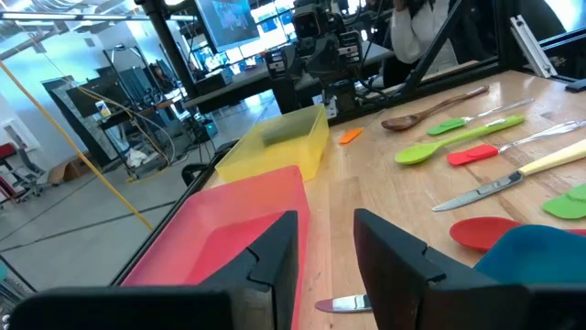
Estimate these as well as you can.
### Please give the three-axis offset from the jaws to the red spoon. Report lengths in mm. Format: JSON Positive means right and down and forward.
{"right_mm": 158, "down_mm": 94, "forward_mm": 140}

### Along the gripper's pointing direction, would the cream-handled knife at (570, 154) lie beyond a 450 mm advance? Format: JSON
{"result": false}

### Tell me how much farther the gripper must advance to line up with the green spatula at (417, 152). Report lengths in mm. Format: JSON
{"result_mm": 337}

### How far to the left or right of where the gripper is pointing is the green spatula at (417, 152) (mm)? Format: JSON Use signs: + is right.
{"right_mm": 176}

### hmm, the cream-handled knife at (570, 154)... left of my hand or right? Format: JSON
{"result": "right"}

